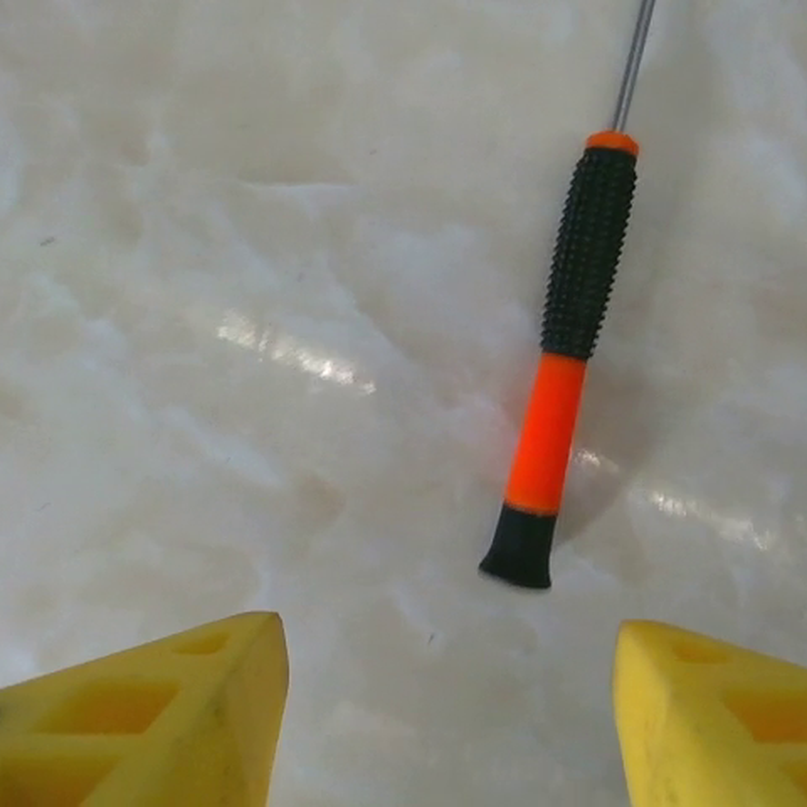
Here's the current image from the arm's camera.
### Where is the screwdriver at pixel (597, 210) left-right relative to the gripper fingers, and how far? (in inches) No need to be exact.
Maybe 1 in right.

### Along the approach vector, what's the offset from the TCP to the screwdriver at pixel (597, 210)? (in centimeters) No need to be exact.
It's 7 cm.

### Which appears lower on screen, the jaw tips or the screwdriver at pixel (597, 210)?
In the frame, the jaw tips appear lower than the screwdriver at pixel (597, 210).

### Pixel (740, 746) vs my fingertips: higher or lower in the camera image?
Pixel (740, 746) is lower in the camera image.

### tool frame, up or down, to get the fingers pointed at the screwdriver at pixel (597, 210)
The gripper should go up.

